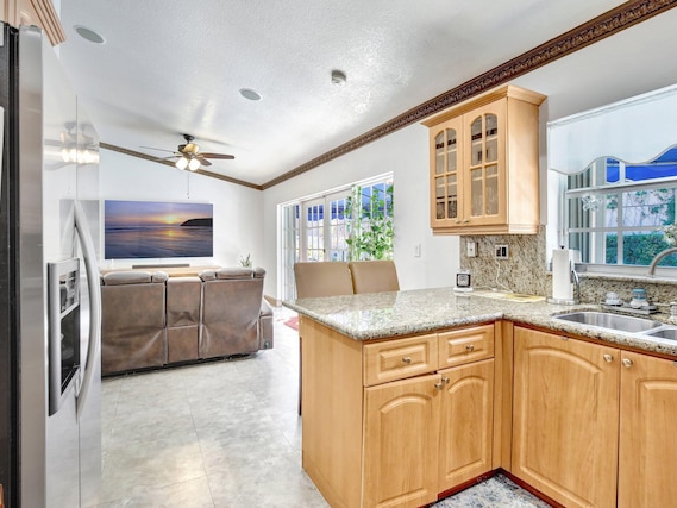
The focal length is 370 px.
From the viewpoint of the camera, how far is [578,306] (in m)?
2.03

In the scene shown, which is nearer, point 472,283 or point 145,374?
point 472,283

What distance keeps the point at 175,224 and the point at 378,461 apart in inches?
264

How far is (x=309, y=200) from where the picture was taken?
5.71 m

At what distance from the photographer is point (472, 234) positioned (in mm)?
2700

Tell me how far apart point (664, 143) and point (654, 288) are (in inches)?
28.9

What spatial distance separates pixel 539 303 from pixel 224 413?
2.25 meters

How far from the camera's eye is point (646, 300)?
185cm

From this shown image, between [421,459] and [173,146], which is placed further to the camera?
[173,146]

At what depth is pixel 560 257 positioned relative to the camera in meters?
2.11

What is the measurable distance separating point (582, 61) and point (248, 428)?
308 centimetres

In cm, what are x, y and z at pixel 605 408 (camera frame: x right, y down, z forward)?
(106, 62, 149)

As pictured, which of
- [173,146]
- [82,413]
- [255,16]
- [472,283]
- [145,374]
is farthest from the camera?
[173,146]

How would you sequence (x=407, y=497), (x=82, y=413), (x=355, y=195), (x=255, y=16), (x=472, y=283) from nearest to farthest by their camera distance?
(x=82, y=413), (x=407, y=497), (x=255, y=16), (x=472, y=283), (x=355, y=195)

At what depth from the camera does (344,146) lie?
4377 millimetres

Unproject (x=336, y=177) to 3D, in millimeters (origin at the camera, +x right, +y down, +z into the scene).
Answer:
(-34, -967, 4656)

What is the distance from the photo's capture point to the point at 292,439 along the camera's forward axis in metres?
2.34

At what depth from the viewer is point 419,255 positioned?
3311 mm

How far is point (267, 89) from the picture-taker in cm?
338

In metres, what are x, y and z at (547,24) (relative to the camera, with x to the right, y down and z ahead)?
(1.17, -1.29, 2.09)

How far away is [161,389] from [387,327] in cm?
252

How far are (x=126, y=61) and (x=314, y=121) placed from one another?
5.99 feet

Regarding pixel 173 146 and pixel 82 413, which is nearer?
pixel 82 413
